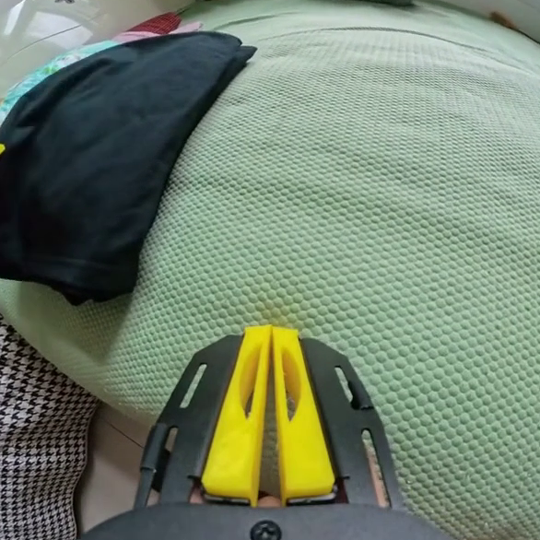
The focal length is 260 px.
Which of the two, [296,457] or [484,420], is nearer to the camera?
[296,457]

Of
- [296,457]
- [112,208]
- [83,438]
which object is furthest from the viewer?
[83,438]

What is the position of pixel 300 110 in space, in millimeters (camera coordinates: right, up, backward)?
(26, 147, -217)

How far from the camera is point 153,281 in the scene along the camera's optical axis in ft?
0.580

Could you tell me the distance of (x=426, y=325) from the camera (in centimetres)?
11.6

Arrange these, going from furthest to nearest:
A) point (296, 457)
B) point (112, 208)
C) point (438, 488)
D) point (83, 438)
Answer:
1. point (83, 438)
2. point (112, 208)
3. point (438, 488)
4. point (296, 457)

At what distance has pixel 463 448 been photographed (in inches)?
3.30

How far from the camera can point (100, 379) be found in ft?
0.534

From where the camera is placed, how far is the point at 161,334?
6.15 inches

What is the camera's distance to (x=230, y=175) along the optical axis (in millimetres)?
201

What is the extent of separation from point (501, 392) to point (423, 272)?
7.8 cm

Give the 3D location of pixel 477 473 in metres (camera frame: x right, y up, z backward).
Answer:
(0.109, -0.094, -0.075)

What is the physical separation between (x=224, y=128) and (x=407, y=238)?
191 mm

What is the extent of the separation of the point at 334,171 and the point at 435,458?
186 mm

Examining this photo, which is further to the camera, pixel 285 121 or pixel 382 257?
pixel 285 121

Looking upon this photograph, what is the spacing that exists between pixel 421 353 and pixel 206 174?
0.201 metres

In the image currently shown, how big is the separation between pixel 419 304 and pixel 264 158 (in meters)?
0.154

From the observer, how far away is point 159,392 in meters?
0.141

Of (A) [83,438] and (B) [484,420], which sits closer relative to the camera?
(B) [484,420]

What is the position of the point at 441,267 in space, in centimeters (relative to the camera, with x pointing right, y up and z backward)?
(9.7, 0.6, -12.9)

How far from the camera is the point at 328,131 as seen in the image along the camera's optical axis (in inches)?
7.75

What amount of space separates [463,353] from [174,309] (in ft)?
0.562

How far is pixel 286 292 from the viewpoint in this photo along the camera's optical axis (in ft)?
0.478
